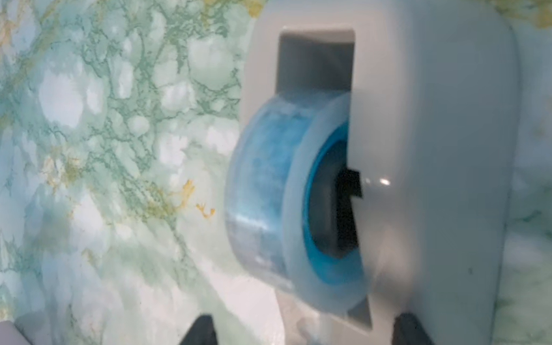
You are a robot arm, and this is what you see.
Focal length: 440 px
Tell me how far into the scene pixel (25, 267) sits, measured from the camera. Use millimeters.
369
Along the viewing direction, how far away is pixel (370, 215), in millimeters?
90
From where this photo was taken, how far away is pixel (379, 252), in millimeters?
93
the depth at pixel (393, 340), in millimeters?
95
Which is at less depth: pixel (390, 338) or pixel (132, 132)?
pixel (390, 338)
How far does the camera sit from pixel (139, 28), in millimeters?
236
